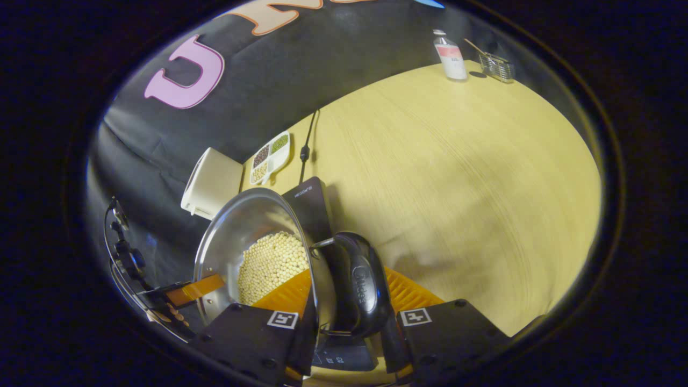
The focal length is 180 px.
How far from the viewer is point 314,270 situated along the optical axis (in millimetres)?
111

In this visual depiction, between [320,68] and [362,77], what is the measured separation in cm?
12.4

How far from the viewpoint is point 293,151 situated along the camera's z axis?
1.418ft

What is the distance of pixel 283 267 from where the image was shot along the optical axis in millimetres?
201

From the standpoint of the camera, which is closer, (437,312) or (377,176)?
(437,312)

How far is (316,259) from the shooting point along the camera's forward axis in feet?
0.403

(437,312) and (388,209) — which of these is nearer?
(437,312)

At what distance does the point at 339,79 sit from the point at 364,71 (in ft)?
0.255

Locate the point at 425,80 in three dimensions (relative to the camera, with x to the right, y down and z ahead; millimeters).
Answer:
(218, -359, 321)

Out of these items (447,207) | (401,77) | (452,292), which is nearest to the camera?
(452,292)

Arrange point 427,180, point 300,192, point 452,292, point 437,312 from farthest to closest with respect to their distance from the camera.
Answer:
point 300,192, point 427,180, point 452,292, point 437,312

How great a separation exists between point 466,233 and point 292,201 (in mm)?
267

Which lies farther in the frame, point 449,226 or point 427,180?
point 427,180

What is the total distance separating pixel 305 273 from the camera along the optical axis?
128 mm

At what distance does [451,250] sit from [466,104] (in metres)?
0.328

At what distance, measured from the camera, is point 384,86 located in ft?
1.248

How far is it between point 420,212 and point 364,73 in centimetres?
45.4

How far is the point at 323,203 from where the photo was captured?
24.4 cm

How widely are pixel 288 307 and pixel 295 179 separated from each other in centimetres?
34.0

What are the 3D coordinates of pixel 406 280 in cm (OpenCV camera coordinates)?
(4.5, 6.8, 10.6)

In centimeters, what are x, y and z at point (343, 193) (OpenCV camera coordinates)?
(-0.1, -1.0, 30.2)

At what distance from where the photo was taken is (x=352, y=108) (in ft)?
1.287

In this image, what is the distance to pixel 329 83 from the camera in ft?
1.255
